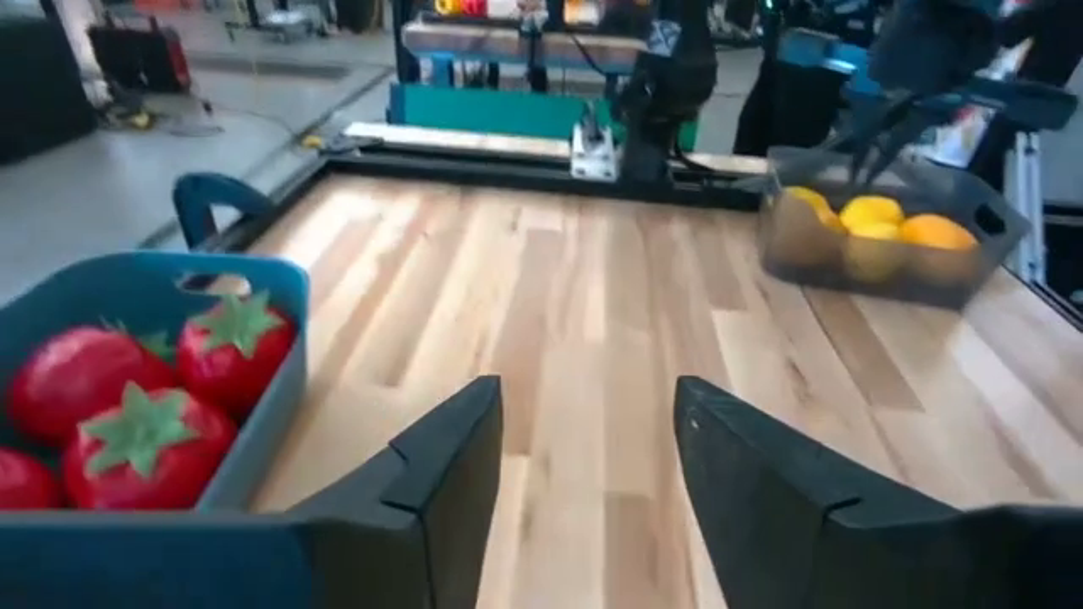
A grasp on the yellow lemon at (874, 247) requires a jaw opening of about 5cm.
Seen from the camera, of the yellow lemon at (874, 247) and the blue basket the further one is the yellow lemon.
